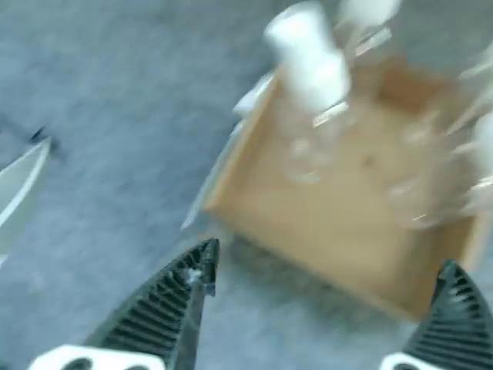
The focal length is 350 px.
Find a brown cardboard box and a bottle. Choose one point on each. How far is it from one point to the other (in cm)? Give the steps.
Brown cardboard box: at (334, 227), depth ≈ 24.5 cm
Bottle: at (312, 104), depth ≈ 15.5 cm
Difference in the image plane ≈ 7.2 cm
Depth difference = 24.5 - 15.5 = 9.0 cm
Distance = √(difference in the image plane² + depth difference²) = √(7.2² + 9.0²) = 11.5 cm
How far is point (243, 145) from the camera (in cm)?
22.3
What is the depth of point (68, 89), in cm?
29.7
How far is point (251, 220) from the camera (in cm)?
25.2
